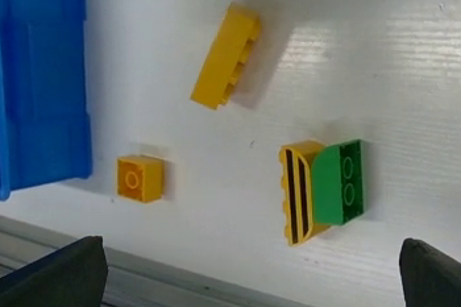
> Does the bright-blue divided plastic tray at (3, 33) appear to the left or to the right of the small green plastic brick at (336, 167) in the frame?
Left
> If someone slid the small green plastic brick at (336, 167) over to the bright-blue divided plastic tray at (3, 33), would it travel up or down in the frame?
Up
